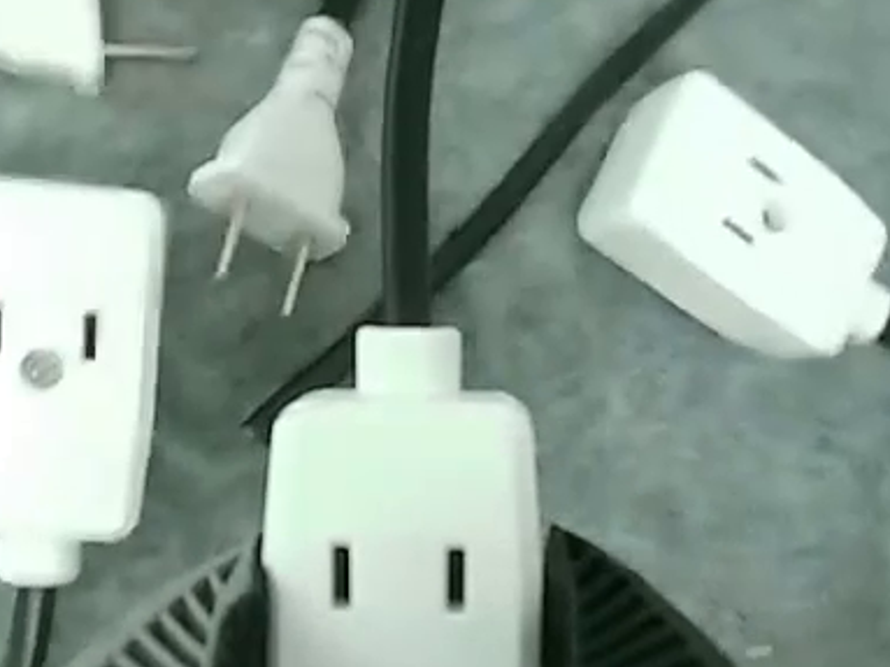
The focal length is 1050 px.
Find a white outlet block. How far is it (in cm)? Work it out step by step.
Position in the image: (403, 551)
Endpoints: (273, 594), (540, 594)
Span in the image = 540 - 273 = 267 px
Actual span ≈ 2.9 cm
Distance from the camera = focal length × actual span / span in the image = 1050 × 2.9 / 267 = 11.4 cm
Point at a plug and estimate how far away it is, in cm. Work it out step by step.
Position in the image: (707, 203)
Endpoints: (616, 135), (881, 328)
Span in the image = √((881 - 616)² + (328 - 135)²) = 328 px
Actual span ≈ 5.9 cm
Distance from the camera = focal length × actual span / span in the image = 1050 × 5.9 / 328 = 18.9 cm
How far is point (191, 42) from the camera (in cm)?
17.6
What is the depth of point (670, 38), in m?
0.200
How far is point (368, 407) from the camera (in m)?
0.112
